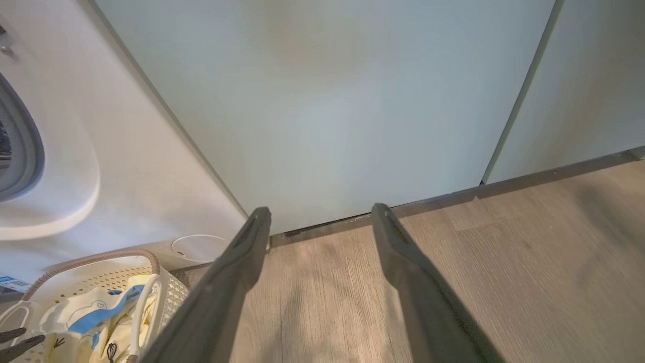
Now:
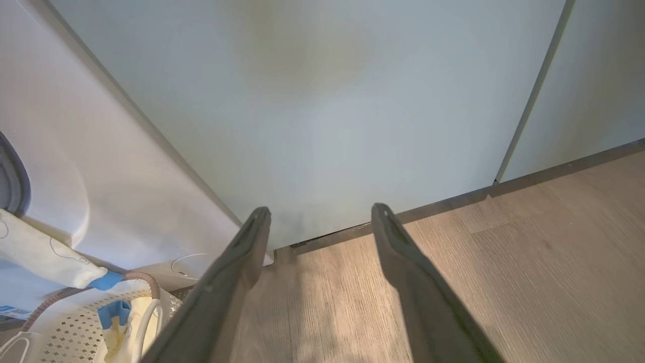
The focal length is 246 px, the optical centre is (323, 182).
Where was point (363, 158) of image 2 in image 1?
[358, 151]
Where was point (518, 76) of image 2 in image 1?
[504, 84]
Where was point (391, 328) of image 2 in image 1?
[376, 315]
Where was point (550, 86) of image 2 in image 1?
[534, 95]
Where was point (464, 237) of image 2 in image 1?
[450, 234]
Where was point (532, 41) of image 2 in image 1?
[517, 52]
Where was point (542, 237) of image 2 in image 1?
[523, 238]
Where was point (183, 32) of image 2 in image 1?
[204, 25]
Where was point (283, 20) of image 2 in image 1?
[293, 20]
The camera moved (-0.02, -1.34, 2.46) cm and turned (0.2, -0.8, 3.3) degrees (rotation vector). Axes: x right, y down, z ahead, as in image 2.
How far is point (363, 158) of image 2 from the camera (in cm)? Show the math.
In image 1: (358, 151)
Lens distortion: small
Without the rotation = (358, 151) rotated by (-0.2, 0.8, -3.3) degrees = (360, 150)
Disparity in y = 150 − 158 = -8 px, too small to triangulate
Estimated depth ≈ 31.6 cm
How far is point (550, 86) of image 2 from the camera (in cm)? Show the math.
In image 1: (534, 95)
Lens distortion: too large to triangulate
Estimated depth ≈ 29.3 cm
